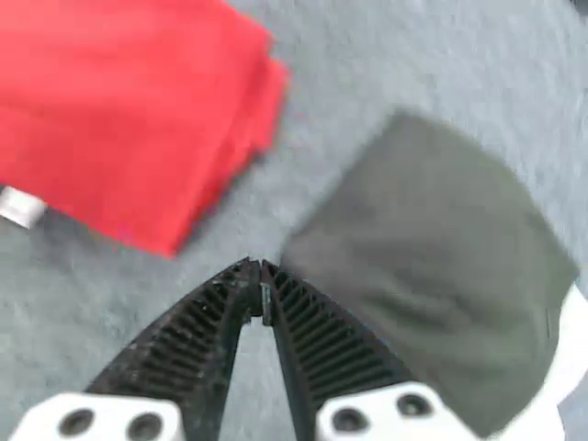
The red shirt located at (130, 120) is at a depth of twenty-three centimetres.
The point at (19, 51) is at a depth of twenty-two centimetres.
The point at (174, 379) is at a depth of eight centimetres.
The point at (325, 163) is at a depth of twenty-nine centimetres.
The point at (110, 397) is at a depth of eight centimetres.
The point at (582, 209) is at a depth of thirty-five centimetres.
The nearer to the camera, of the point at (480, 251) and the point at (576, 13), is the point at (480, 251).
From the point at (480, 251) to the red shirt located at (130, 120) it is twenty-one centimetres.
